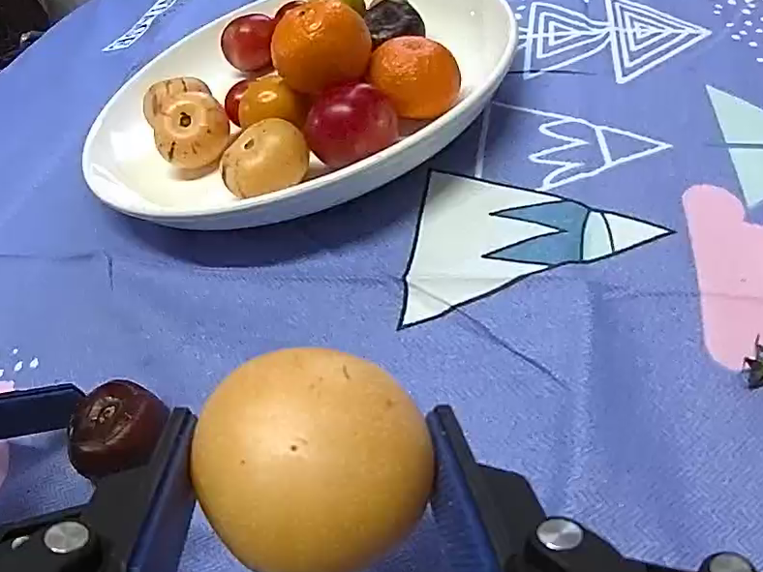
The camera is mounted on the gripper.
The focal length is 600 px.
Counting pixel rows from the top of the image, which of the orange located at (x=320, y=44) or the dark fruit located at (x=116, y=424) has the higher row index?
the dark fruit
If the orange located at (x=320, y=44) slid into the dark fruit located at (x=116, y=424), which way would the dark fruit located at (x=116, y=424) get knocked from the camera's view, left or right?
left
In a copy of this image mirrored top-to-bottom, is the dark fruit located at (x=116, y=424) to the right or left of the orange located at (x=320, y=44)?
left
